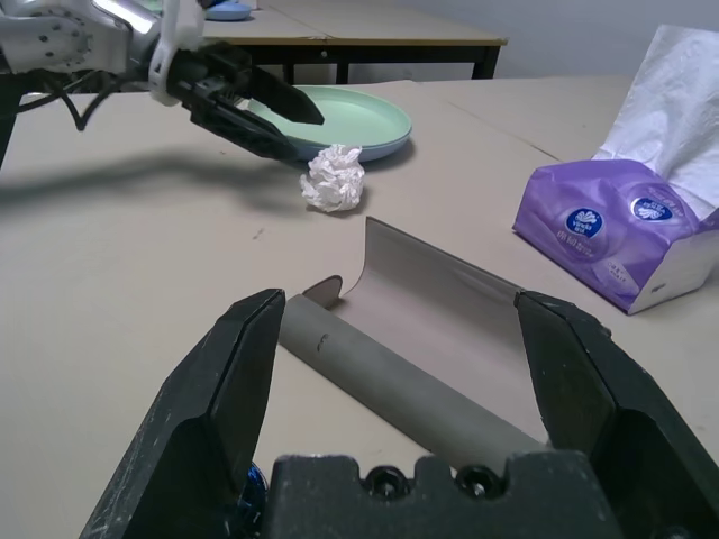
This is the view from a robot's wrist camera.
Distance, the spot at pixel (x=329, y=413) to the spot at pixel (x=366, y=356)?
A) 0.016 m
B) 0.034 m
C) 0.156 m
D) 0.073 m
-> B
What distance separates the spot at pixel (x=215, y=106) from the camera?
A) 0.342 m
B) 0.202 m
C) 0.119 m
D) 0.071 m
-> A
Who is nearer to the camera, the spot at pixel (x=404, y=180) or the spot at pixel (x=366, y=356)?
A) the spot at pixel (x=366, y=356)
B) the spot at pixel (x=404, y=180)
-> A
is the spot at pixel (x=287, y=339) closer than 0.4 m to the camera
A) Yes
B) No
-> A
